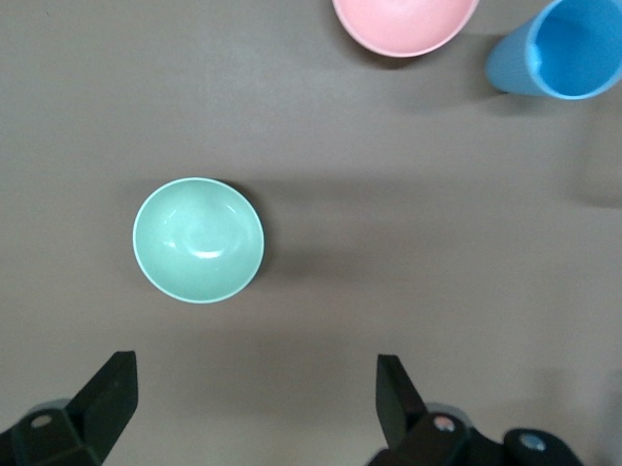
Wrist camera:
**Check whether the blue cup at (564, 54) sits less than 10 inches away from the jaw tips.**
No

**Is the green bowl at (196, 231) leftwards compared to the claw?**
Yes

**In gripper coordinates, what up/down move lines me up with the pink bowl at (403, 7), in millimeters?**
235 millimeters up

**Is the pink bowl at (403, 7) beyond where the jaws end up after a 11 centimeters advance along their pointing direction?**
Yes

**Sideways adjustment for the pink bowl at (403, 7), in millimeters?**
128 millimeters right

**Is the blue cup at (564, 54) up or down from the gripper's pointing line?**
Up

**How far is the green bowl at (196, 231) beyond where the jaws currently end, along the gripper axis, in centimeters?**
30.5 centimeters

